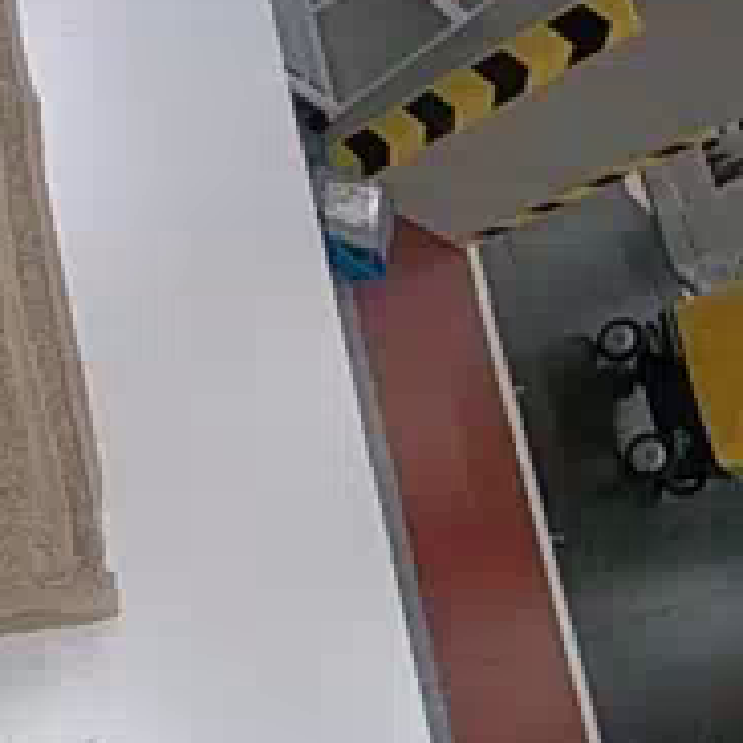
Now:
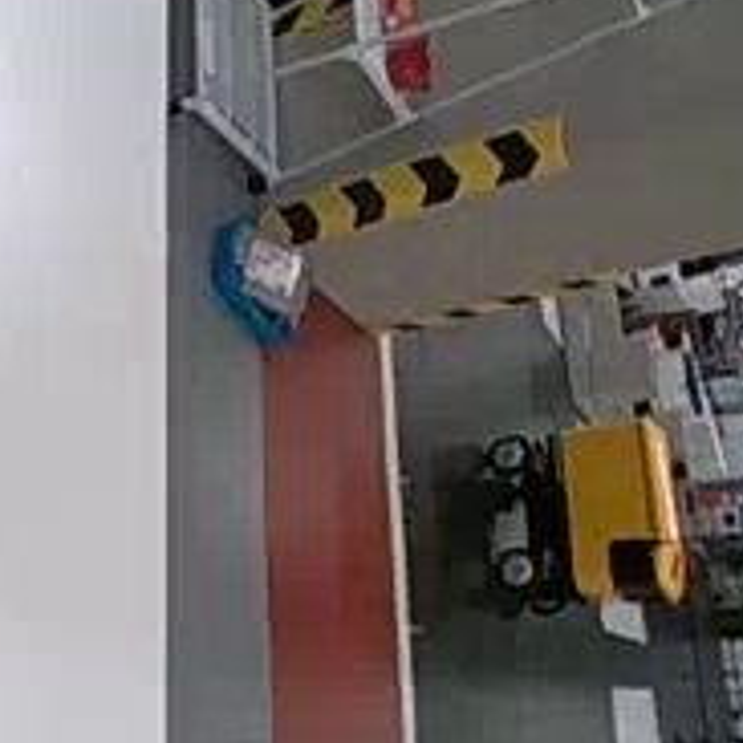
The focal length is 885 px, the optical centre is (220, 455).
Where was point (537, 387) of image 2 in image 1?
[635, 263]
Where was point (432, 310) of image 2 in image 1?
[517, 210]
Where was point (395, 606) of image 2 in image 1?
[533, 520]
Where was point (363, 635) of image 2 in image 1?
[506, 552]
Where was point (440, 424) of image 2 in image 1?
[541, 322]
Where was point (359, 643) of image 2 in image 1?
[503, 561]
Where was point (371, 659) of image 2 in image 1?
[518, 575]
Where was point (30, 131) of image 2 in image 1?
[182, 164]
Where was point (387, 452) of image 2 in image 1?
[496, 364]
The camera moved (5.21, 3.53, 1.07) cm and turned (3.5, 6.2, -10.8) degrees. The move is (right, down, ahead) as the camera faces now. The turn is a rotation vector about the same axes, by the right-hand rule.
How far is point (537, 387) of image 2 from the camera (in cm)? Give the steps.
Match in image 1: (635, 263)
Lens distortion: small
Without the rotation = (635, 263) rotated by (-3.5, -6.2, 10.8) degrees = (543, 394)
Shift in y = 394 - 387 = 7 px, too small to triangulate
Depth by eye ≈ 543.6 cm
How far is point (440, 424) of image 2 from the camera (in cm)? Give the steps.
Match in image 1: (541, 322)
Lens distortion: small
Without the rotation = (541, 322) rotated by (-3.5, -6.2, 10.8) degrees = (449, 431)
Shift in x = 449 - 440 = 9 px, too small to triangulate
Depth by eye ≈ 362.8 cm
